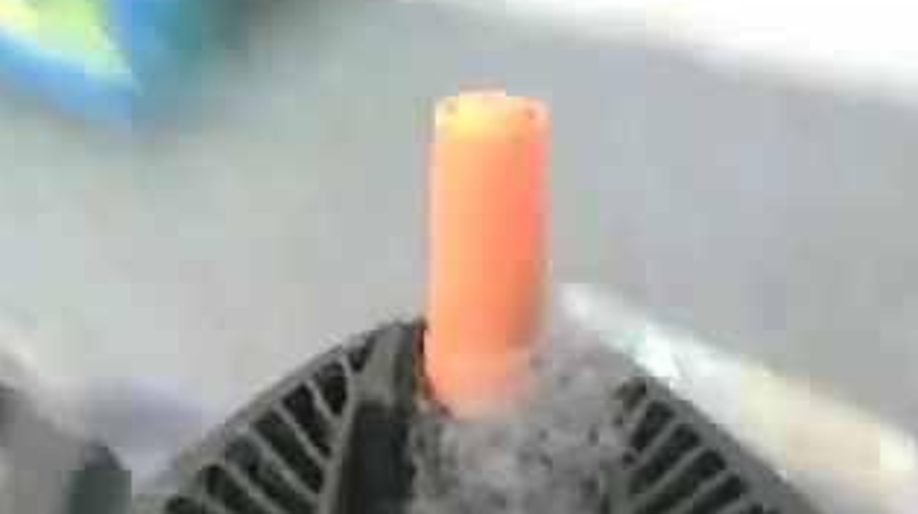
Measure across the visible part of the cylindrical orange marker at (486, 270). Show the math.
Real size: about 2.9 cm
Endpoints: (483, 413), (492, 92)
Apparent size = sqrt((492 - 483)^2 + (413 - 92)^2) = 321 px
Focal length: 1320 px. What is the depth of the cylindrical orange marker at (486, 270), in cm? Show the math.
Distance from the camera = focal length * real size / apparent size = 1320 * 2.9 / 321 = 11.9 cm
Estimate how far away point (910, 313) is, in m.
0.474
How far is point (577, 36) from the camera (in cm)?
64.2
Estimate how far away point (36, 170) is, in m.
0.633
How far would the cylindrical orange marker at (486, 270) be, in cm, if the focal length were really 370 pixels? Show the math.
Distance from the camera = focal length * real size / apparent size = 370 * 2.9 / 321 = 3.3 cm
